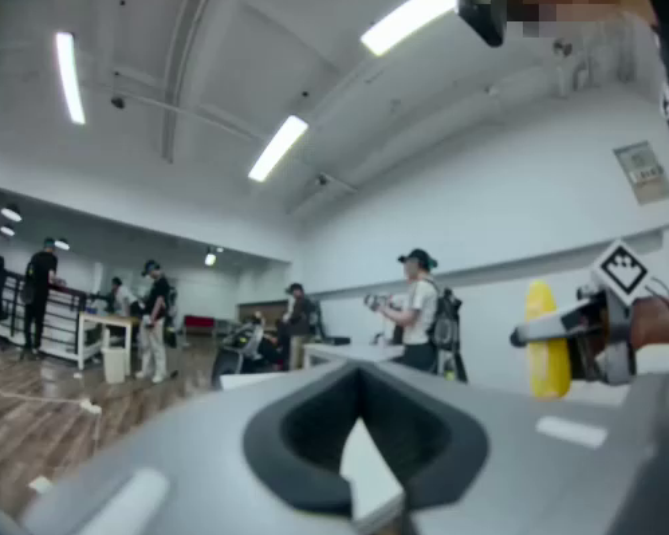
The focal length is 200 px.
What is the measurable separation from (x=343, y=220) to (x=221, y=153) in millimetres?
2312

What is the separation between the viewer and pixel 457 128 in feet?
5.947

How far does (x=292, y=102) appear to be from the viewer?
80.27 inches

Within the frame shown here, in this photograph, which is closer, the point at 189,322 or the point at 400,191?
the point at 400,191

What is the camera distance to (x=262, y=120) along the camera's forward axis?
2.292 meters

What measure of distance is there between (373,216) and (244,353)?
7.659 ft

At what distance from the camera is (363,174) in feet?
9.394

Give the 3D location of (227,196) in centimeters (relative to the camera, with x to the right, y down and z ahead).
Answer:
(-199.3, -128.4, 343.4)

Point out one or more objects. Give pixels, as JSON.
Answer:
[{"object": "corn cob", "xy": [549, 370]}]

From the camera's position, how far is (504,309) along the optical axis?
1441 millimetres

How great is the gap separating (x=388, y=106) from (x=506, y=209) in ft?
5.707

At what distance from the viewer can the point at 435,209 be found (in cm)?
205.8

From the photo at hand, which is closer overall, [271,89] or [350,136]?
[271,89]

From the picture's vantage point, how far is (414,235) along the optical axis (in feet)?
7.313

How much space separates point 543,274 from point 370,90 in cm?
251.9

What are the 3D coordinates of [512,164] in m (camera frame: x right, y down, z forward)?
(1.723, -1.022, 1.394)

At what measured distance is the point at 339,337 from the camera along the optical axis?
205.2 centimetres

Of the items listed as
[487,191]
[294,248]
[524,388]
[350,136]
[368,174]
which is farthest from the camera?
[294,248]
